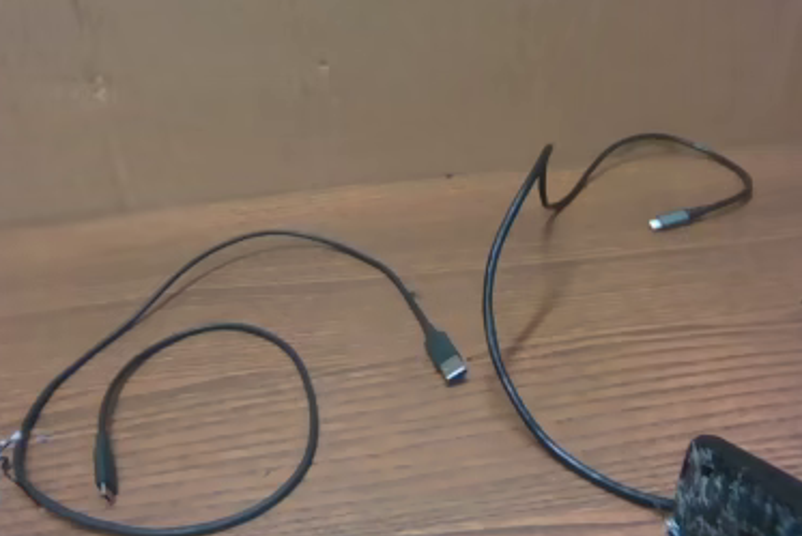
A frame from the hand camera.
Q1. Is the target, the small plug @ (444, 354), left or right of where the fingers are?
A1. right

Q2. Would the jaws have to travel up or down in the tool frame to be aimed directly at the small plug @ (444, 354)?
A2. down

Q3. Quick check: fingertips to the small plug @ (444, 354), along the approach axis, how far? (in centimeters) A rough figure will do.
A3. 25 centimeters

